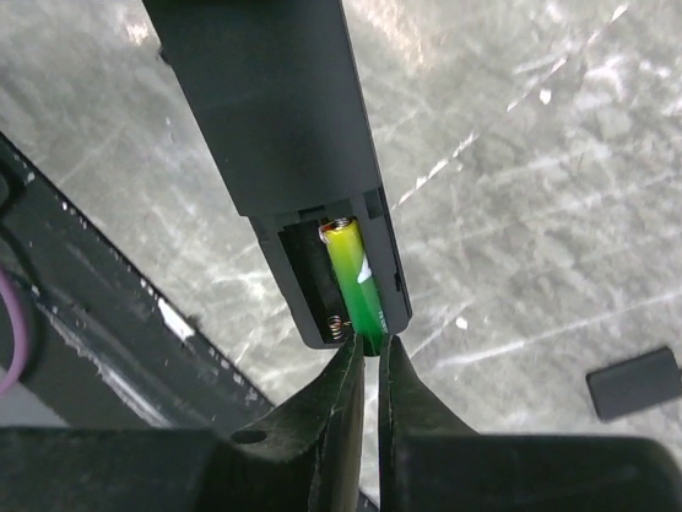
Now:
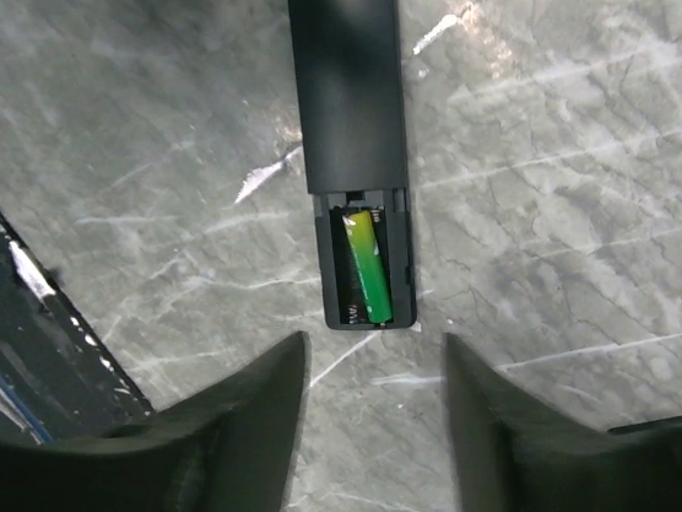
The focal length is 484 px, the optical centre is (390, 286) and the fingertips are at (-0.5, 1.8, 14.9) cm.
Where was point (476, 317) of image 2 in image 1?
[502, 314]
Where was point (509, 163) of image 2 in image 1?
[516, 219]
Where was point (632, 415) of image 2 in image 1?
[600, 362]
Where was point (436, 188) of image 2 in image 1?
[471, 237]
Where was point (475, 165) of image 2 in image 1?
[495, 221]
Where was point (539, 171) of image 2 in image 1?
[534, 222]
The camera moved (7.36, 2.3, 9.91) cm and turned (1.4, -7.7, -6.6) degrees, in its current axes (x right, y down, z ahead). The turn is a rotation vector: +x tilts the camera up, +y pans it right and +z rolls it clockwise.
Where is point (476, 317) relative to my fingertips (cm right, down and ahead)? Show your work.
Same point in image 1: (502, 314)
Lens distortion: small
Corrected for the turn = (502, 314) rotated by (-1.4, 7.7, 6.6) degrees = (568, 344)
Shift in x = 568 − 476 = 92 px
Pixels from centre = 568 − 390 = 178 px
Depth = (focal length × move right − pixels from centre × move ahead) / shift = (484 × 7.36 − 178 × 9.91) / 92 = (3562.24 − 1763.98) / 92 = 1798.26 / 92 = 19.5 cm
Right of the camera = (x − centre x) × depth / focal length = (476 − 390) × 19.5 / 484 = 3.5 cm
Down from the camera = (y − centre y) × depth / focal length = (317 − 286) × 19.5 / 484 = 1.2 cm
Offset = (right, down, depth) − fingertips = (3.5, 1.2, 19.5) − (-0.5, 1.8, 14.9) = (4.0, -0.6, 4.6) cm
Between the fingers? no
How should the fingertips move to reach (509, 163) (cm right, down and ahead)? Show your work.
Same point in image 1: (516, 219)
Lens distortion: small
Corrected for the turn = (516, 219) rotated by (-1.4, 7.7, 6.6) degrees = (594, 248)
Shift in x = 594 − 509 = 85 px
Pixels from centre = 594 − 390 = 204 px
Depth = (focal length × move right − pixels from centre × move ahead) / shift = (484 × 7.36 − 204 × 9.91) / 85 = (3562.24 − 2021.64) / 85 = 1540.6 / 85 = 18.1 cm
Right of the camera = (x − centre x) × depth / focal length = (509 − 390) × 18.1 / 484 = 4.5 cm
Down from the camera = (y − centre y) × depth / focal length = (163 − 286) × 18.1 / 484 = -4.6 cm
Offset = (right, down, depth) − fingertips = (4.5, -4.6, 18.1) − (-0.5, 1.8, 14.9) = (5.0, -6.4, 3.2) cm
Between the fingers? no
